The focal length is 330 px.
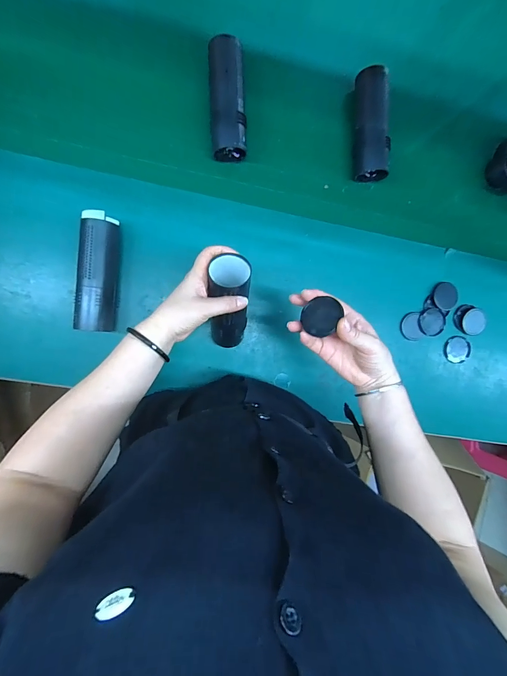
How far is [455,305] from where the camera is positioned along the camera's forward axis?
0.607m

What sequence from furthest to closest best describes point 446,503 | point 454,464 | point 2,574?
1. point 454,464
2. point 446,503
3. point 2,574

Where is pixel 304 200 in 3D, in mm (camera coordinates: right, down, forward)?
(88, -236, 567)

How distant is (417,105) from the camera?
2.747 feet

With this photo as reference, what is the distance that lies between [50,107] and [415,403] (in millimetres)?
799

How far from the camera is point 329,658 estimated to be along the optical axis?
150mm

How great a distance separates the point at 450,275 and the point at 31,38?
78.7cm

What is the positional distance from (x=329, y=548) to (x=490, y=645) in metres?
0.094

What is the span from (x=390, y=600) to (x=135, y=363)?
0.293 m

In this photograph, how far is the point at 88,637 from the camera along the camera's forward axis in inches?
5.54

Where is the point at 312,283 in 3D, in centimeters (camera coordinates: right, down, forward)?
(10.1, -9.3, 56.8)

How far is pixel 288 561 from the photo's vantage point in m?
0.173

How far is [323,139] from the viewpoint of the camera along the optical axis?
55.6 cm

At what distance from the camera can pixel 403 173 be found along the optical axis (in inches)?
34.93

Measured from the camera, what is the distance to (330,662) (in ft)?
0.490

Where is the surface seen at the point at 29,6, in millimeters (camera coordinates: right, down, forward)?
(-341, -507, 504)

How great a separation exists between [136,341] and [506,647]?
0.363m

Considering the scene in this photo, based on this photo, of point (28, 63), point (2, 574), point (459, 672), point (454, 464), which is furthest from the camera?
point (454, 464)

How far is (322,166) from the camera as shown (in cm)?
56.1

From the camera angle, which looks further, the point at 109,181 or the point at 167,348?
the point at 109,181

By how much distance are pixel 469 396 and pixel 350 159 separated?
0.487m

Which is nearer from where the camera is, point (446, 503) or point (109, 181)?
point (446, 503)

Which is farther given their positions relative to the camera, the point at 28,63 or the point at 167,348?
the point at 28,63
